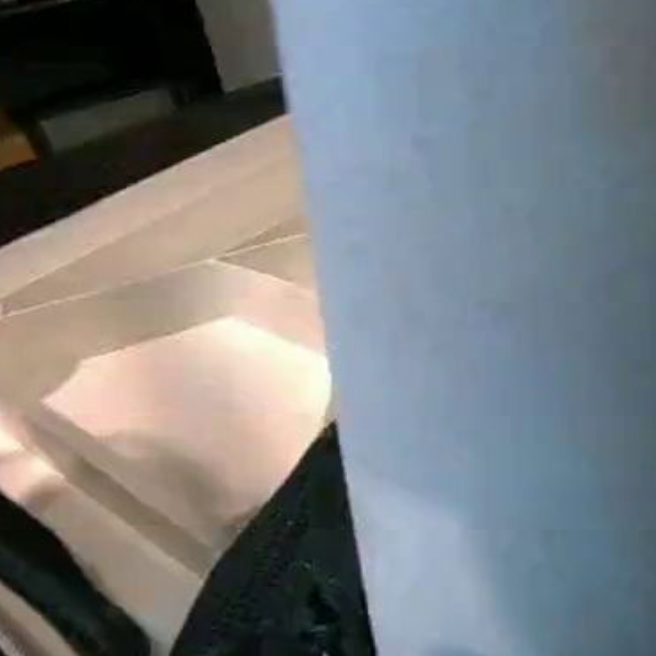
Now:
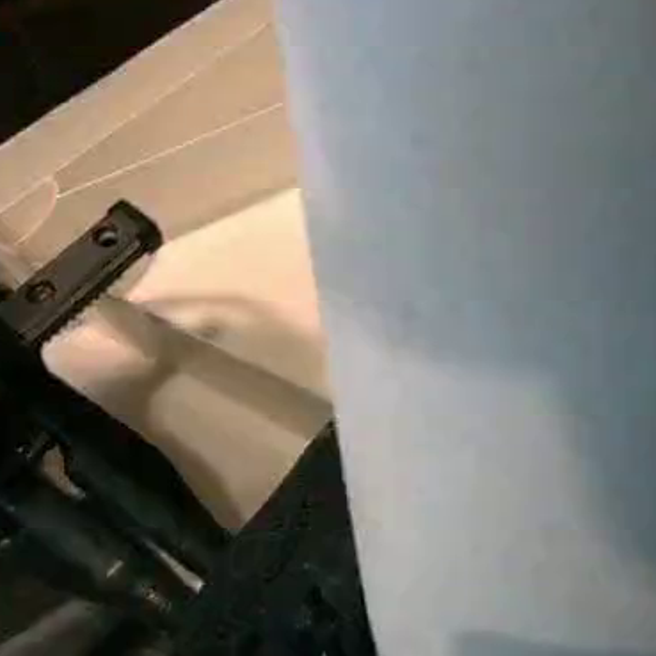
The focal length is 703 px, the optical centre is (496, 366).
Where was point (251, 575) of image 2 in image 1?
on the gripper
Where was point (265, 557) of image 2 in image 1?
on the gripper
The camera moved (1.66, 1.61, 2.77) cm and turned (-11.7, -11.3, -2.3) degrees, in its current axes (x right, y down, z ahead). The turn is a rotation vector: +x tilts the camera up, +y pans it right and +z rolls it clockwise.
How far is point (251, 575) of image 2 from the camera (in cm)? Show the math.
Same point in image 1: it moves with the camera, so can't triangulate
Depth by eye: about 7.1 cm
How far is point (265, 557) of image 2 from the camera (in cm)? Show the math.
Same point in image 1: it moves with the camera, so can't triangulate
Depth by eye: about 7.3 cm
